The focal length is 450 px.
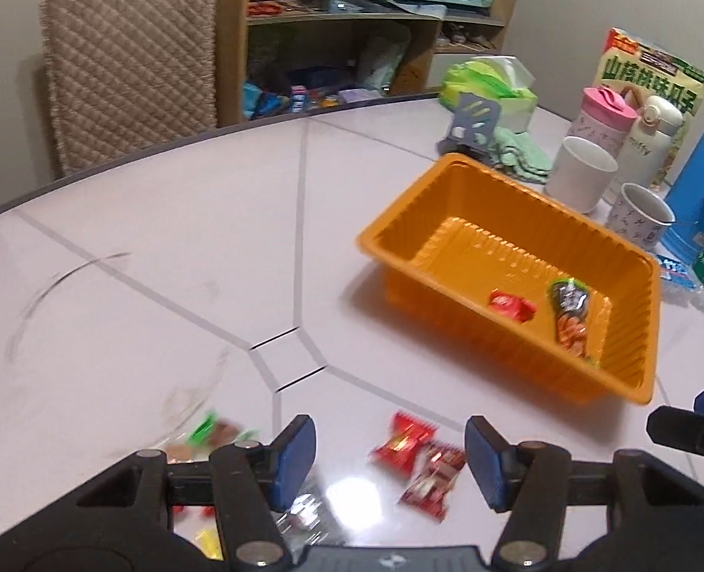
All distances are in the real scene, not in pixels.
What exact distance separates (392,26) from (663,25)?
816 millimetres

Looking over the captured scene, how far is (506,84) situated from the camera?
2.129 feet

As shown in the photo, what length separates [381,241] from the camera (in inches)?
15.11

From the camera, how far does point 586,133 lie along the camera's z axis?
0.59 m

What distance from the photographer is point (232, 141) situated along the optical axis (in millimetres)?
579

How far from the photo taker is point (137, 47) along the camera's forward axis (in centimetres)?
88.9

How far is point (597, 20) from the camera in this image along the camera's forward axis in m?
1.01

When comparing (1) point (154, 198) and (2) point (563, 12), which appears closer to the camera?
(1) point (154, 198)

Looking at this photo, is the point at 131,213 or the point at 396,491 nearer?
the point at 396,491

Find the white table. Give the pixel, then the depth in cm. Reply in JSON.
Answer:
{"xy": [163, 272], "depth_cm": 41.0}

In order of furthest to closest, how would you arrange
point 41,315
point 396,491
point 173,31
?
point 173,31 > point 41,315 > point 396,491

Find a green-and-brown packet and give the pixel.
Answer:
[211,437]

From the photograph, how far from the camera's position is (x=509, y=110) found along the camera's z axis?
65.4 cm

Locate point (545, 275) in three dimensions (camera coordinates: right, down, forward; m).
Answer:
(0.215, -0.014, 0.471)

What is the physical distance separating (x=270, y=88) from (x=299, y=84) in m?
0.09

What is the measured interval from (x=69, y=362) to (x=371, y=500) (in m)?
0.28

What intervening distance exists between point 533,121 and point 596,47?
0.62 m

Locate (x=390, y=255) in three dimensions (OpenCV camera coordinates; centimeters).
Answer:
(3.0, -2.4, 35.8)

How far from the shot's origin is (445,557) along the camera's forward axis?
57 millimetres
